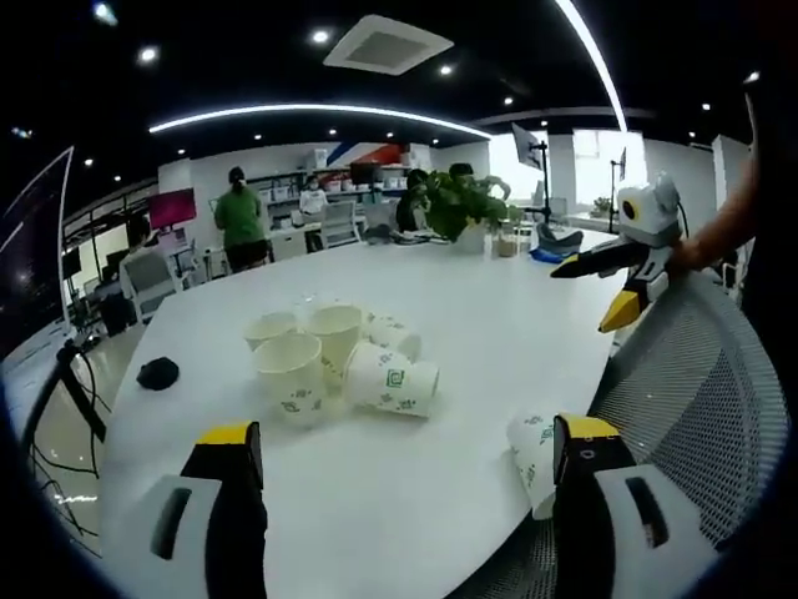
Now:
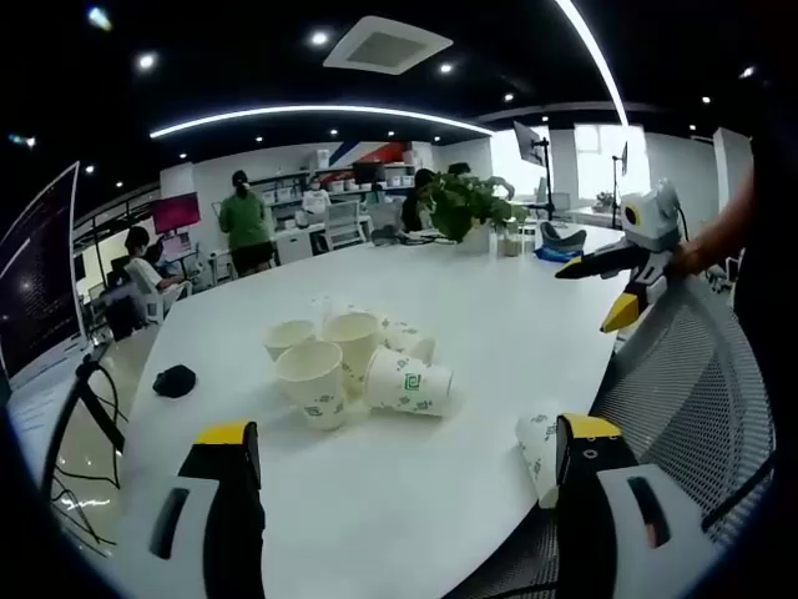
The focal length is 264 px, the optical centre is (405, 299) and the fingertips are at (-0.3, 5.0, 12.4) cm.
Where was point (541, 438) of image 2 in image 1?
[536, 441]
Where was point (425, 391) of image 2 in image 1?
[409, 389]
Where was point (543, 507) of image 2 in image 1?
[536, 518]
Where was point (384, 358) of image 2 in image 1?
[366, 353]
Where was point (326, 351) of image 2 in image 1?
[304, 343]
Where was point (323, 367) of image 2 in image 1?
[300, 360]
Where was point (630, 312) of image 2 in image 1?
[630, 310]
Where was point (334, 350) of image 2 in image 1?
[313, 342]
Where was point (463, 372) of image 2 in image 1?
[451, 371]
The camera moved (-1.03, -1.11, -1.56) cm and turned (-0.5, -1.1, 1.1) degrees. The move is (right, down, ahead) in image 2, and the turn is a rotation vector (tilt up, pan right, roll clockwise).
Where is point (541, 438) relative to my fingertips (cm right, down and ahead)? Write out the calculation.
Same point in image 1: (536, 441)
Lens distortion: too large to triangulate
Depth ≈ 17.3 cm
Right of the camera ≈ 11.1 cm
Down from the camera ≈ 11.3 cm
From the fingertips = (right, down, depth) - fingertips = (11.1, 11.3, 17.3) - (-0.3, 5.0, 12.4) = (11.4, 6.3, 4.9) cm
Between the fingers? no
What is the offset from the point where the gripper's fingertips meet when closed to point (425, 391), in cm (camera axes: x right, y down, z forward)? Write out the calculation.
Same point in image 1: (409, 389)
Lens distortion: small
Without the rotation = (409, 389) rotated by (0.5, 1.1, -1.1) degrees = (416, 386)
Shift in x = 416 - 425 = -9 px, too small to triangulate
Depth ≈ 25.0 cm
Right of the camera ≈ 2.0 cm
Down from the camera ≈ 9.1 cm
From the fingertips = (right, down, depth) - fingertips = (2.0, 9.1, 25.0) - (-0.3, 5.0, 12.4) = (2.3, 4.1, 12.6) cm
Between the fingers? no
